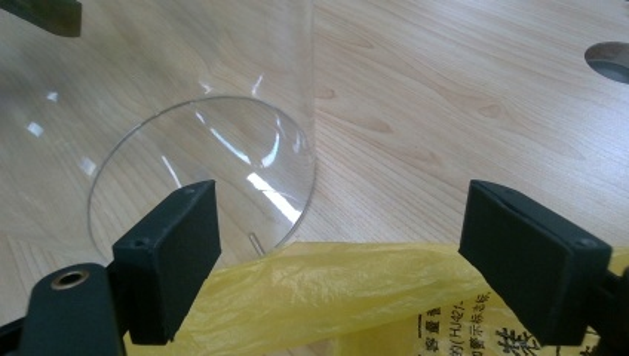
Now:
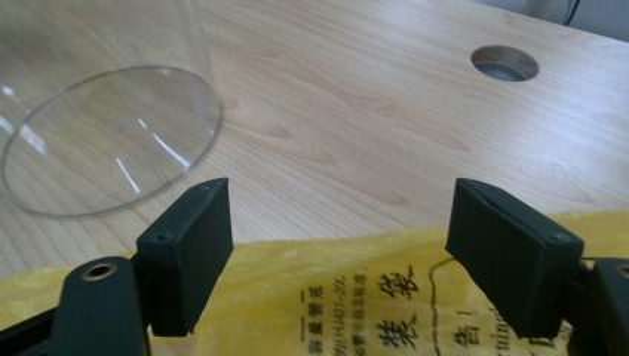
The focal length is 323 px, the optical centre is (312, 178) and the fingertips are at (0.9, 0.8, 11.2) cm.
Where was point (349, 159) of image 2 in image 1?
[453, 160]
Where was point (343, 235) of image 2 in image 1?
[453, 238]
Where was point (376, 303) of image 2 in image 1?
[495, 310]
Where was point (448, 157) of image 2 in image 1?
[561, 165]
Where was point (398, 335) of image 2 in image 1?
[518, 345]
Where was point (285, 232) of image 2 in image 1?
[394, 229]
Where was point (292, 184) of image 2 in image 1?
[398, 181]
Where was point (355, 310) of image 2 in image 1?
[473, 315]
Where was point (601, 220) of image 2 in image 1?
out of view
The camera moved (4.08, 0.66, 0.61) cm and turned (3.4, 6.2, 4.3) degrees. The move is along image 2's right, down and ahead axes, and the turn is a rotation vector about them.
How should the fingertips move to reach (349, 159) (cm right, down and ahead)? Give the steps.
Match in image 1: (453, 160)
Lens distortion: small
Without the rotation = (453, 160) rotated by (-3.4, -6.2, -4.3) degrees = (412, 171)
Disparity in x = 412 − 349 = 63 px
Pixels from centre = 412 − 312 = 100 px
Depth = (focal length × move right − pixels from centre × move ahead) ÷ disparity = (323 × 4.08 − 100 × 0.61) ÷ 63 = (1317.84 − 61) ÷ 63 = 1256.84 ÷ 63 = 19.9 cm
Right of the camera = (x − centre x) × depth ÷ focal length = (349 − 312) × 19.9 ÷ 323 = 2.3 cm
Down from the camera = (y − centre y) × depth ÷ focal length = (159 − 178) × 19.9 ÷ 323 = -1.2 cm
Offset = (right, down, depth) − fingertips = (2.3, -1.2, 19.9) − (0.9, 0.8, 11.2) = (1.4, -2.0, 8.7) cm
Between the fingers? no
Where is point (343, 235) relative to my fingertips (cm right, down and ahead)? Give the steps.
Match in image 1: (453, 238)
Lens distortion: small
Without the rotation = (453, 238) rotated by (-3.4, -6.2, -4.3) degrees = (419, 246)
Disparity in x = 419 − 343 = 76 px
Pixels from centre = 419 − 312 = 107 px
Depth = (focal length × move right − pixels from centre × move ahead) ÷ disparity = (323 × 4.08 − 107 × 0.61) ÷ 76 = (1317.84 − 65.27) ÷ 76 = 1252.57 ÷ 76 = 16.5 cm
Right of the camera = (x − centre x) × depth ÷ focal length = (343 − 312) × 16.5 ÷ 323 = 1.6 cm
Down from the camera = (y − centre y) × depth ÷ focal length = (235 − 178) × 16.5 ÷ 323 = 2.9 cm
Offset = (right, down, depth) − fingertips = (1.6, 2.9, 16.5) − (0.9, 0.8, 11.2) = (0.7, 2.1, 5.3) cm
Between the fingers? no
